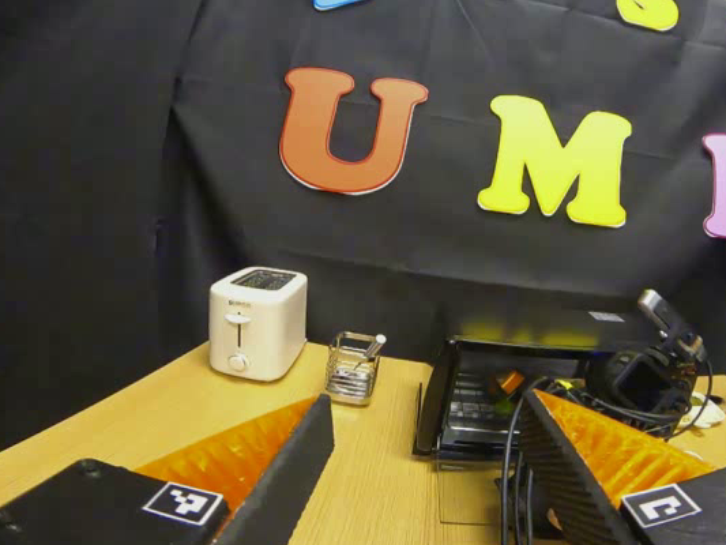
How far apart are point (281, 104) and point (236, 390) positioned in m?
0.644

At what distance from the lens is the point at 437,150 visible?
84.1 centimetres

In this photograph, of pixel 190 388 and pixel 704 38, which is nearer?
pixel 190 388

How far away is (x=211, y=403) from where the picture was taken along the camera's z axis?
540 mm

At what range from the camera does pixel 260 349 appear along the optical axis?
1.997 ft

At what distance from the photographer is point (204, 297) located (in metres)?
0.943

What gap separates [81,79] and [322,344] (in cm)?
76.0

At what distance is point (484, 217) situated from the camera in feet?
2.774

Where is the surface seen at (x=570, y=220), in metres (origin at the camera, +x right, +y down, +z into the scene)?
(0.428, -0.116, 0.824)

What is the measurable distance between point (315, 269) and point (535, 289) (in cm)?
45.1

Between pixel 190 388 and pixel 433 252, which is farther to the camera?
pixel 433 252

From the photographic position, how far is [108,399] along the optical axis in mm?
477

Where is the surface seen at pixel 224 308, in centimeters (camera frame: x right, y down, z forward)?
(-19.7, 6.2, 59.3)

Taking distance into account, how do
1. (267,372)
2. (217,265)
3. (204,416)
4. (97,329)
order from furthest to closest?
(217,265) → (97,329) → (267,372) → (204,416)

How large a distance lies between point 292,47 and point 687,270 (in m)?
1.054

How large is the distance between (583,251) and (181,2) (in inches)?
42.12

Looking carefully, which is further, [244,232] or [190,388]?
[244,232]

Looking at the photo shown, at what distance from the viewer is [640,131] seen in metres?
0.775

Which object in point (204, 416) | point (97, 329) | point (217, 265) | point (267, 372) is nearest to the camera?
point (204, 416)

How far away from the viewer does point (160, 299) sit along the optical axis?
0.927 m

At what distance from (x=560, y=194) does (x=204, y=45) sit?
88.3 cm

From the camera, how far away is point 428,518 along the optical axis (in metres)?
0.375

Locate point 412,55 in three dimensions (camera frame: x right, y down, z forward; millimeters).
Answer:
(92, -525, 821)
